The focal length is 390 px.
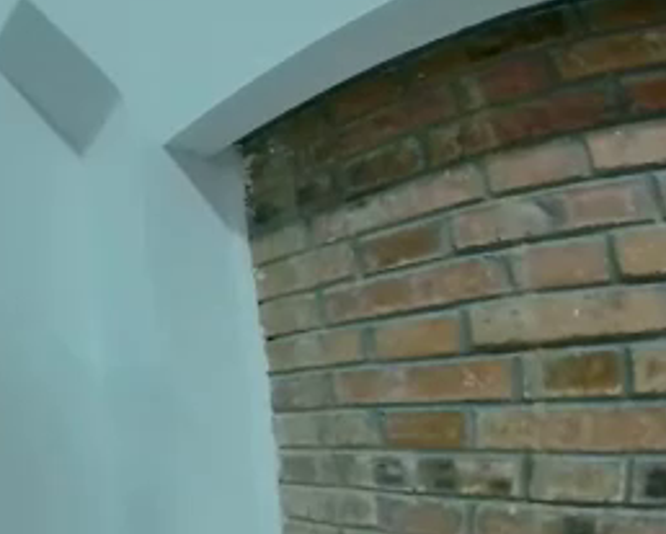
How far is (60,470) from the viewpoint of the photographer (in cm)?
39.5

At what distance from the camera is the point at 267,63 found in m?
0.505

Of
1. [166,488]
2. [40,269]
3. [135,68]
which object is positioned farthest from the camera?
[135,68]

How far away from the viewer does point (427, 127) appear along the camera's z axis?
0.569m

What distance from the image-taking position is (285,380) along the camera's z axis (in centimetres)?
60.1

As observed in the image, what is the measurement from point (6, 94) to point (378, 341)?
0.698 meters

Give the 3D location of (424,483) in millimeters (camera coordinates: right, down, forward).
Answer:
(137, 269, 484)

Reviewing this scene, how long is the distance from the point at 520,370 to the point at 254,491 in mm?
411

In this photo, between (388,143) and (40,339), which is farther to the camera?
(388,143)

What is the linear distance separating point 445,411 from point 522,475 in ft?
0.400

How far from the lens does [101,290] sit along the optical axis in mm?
528

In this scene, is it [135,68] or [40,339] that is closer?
[40,339]

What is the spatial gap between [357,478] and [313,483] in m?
0.075

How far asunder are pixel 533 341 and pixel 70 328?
0.614 m

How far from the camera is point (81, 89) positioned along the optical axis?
537 millimetres

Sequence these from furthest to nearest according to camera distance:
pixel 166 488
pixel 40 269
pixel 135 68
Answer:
pixel 135 68 → pixel 40 269 → pixel 166 488

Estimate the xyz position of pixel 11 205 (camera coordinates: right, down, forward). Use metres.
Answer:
(-0.448, -0.128, 0.464)

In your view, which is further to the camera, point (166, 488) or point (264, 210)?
point (264, 210)

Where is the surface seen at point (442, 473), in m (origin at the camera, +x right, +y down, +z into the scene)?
(0.156, 0.249, 0.478)

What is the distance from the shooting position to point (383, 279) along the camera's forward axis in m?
0.563

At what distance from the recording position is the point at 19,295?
17.05 inches

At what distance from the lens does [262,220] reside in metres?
0.668

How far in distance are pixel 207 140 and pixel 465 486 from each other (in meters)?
0.605
